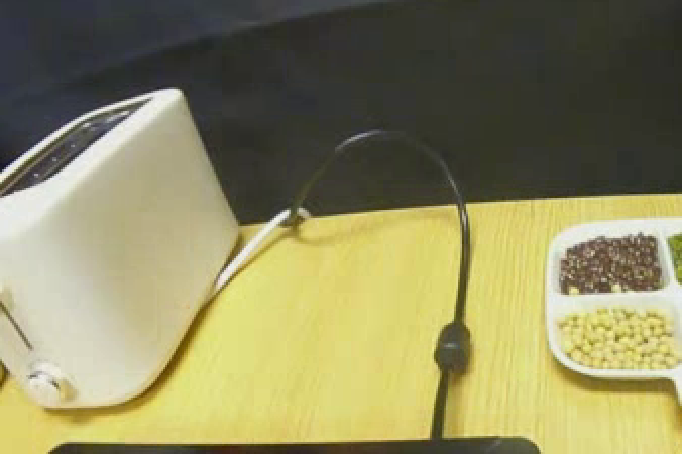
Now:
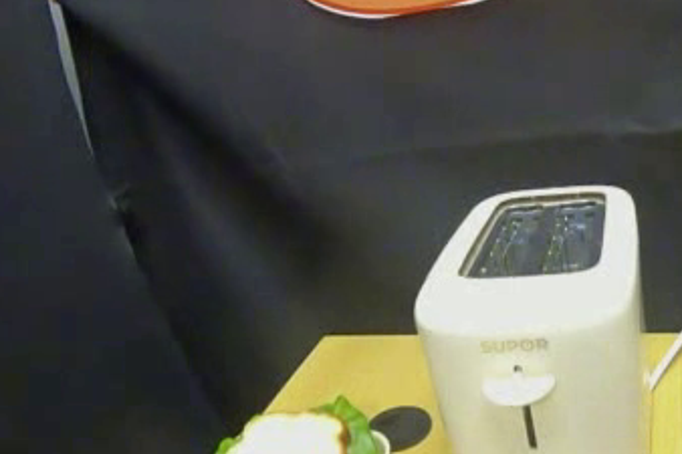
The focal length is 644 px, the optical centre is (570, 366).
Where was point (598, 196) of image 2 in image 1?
[148, 100]
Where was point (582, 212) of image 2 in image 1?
[118, 119]
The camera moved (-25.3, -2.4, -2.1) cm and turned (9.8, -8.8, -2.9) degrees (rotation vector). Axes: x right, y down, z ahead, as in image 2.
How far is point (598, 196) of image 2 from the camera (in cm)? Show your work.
Same point in image 1: (148, 100)
Lens distortion: too large to triangulate
Depth by eye ≈ 44.0 cm
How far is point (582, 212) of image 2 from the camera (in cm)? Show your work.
Same point in image 1: (118, 119)
Lens distortion: too large to triangulate
Depth by eye ≈ 41.8 cm
